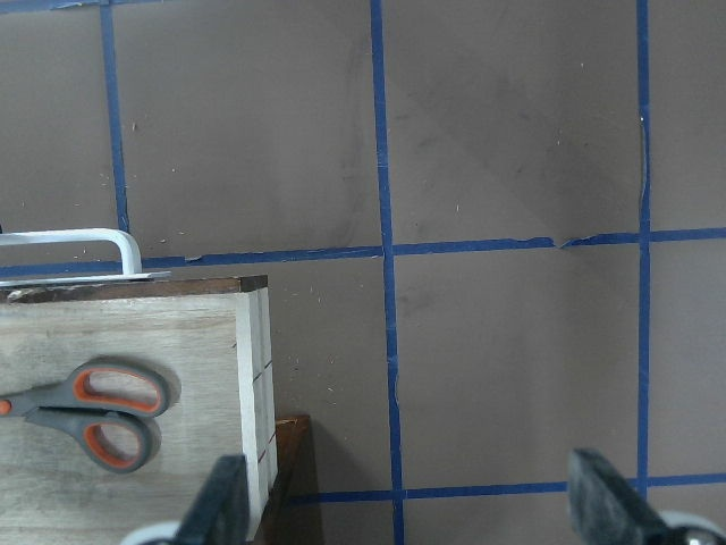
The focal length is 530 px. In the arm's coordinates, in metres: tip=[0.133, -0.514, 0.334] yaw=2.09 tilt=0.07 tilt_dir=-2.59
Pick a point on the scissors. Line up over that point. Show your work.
Scissors: at (96, 417)
Spot straight below the gripper: (382, 322)
Gap right in the image ≈ -0.203 m
Gap up in the image ≈ -0.044 m
Image right, in the arm's axes = (cos(yaw), sin(yaw)) = (cos(2.09), sin(2.09)) = (-0.496, 0.868)
Image up, in the arm's axes = (-sin(yaw), cos(yaw)) = (-0.868, -0.496)
Move = gap right · image right + gap up · image up = -0.203 · (-0.496, 0.868) + (-0.044) · (-0.868, -0.496) = (0.139, -0.154) m
New position = tip + move = (0.133, -0.514) + (0.139, -0.154) = (0.272, -0.668) m
Distance to move = √(0.139² + (-0.154)²) = 0.207 m
Lined up to begin with (within 0.02 m)? 0.207 ≥ 0.02, so no
